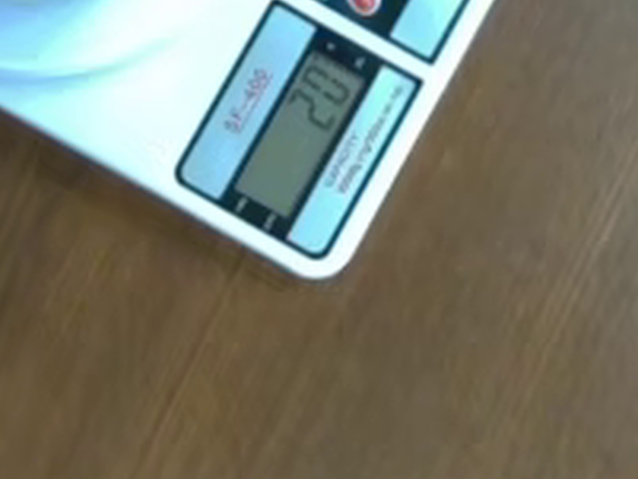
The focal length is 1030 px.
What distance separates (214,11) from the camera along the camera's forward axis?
1.086 ft

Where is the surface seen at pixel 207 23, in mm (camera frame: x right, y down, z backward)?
(-36, -70, -331)

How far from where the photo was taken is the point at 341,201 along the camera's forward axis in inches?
13.10

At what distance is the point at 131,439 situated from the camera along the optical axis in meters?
0.341

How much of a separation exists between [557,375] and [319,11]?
0.464ft

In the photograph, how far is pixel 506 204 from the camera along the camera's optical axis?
0.348 meters

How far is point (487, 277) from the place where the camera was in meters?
0.346

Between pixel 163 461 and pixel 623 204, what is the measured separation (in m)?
0.174

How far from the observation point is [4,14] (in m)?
0.299

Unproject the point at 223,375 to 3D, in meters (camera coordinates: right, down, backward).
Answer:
(-0.032, 0.045, -0.343)

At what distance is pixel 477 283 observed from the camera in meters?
0.346

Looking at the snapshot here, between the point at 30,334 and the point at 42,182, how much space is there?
0.052 m

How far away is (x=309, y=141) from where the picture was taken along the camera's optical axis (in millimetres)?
332

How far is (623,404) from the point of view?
0.342 m

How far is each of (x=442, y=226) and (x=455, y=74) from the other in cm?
5.2

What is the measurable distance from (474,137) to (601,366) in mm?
85

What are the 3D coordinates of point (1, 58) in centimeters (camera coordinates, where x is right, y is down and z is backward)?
(-9.9, -5.6, -31.3)

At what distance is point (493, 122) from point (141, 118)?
11.8 cm
